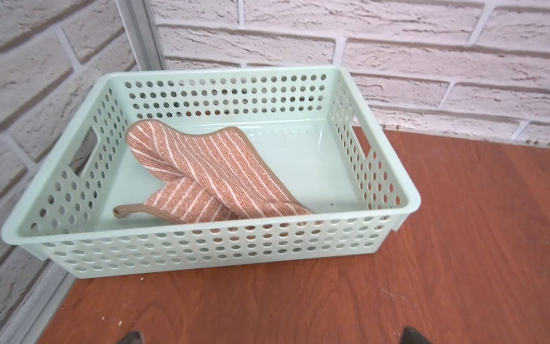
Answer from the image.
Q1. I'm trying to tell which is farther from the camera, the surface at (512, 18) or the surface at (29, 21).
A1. the surface at (512, 18)

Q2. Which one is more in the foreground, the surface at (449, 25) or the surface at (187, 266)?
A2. the surface at (187, 266)

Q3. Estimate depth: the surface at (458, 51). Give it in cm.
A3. 37.5 cm

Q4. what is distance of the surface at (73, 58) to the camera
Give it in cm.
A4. 31.1 cm

